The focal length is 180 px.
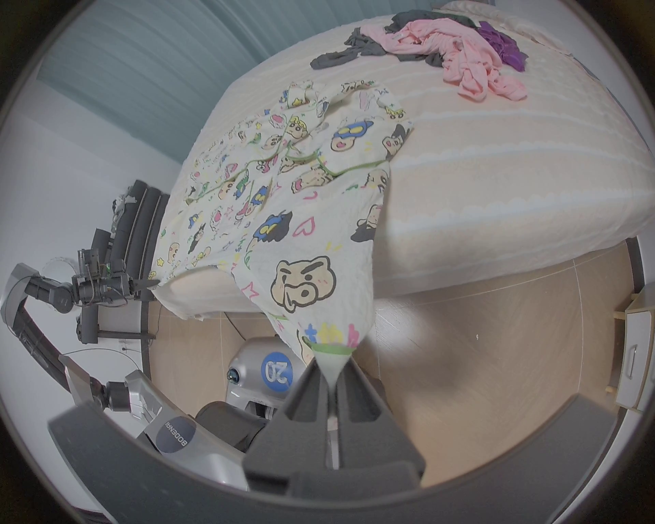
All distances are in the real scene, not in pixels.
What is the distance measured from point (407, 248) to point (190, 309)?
1.888 ft

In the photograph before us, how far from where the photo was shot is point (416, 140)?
0.18 meters

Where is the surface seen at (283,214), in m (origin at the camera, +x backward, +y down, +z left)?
(-0.160, -0.045, 0.041)

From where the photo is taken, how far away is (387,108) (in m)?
0.20

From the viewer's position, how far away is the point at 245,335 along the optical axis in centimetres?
76.6

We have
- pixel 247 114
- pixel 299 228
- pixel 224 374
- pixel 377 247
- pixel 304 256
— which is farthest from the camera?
pixel 224 374

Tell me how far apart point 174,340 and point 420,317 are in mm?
1648

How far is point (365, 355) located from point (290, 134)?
0.62m

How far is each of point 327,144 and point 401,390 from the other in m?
0.65

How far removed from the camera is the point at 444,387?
0.40 m

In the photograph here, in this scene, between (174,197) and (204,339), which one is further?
(204,339)

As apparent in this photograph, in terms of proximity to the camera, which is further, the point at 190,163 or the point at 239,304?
the point at 190,163

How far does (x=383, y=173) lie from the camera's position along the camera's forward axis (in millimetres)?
167

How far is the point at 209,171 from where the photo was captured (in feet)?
1.27

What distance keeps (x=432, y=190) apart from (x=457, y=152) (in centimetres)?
6.7

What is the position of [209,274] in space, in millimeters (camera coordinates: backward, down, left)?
(-278, 21, 210)

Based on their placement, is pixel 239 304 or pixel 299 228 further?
pixel 239 304

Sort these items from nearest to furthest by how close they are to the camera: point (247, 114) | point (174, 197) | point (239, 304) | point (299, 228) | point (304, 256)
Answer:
1. point (304, 256)
2. point (299, 228)
3. point (239, 304)
4. point (247, 114)
5. point (174, 197)

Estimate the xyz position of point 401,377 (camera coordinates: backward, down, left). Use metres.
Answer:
(-0.467, 0.359, -0.234)

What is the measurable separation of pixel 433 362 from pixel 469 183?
20.45 inches

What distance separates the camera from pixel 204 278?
28.7cm

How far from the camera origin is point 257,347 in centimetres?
43.2

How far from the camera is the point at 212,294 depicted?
0.31m
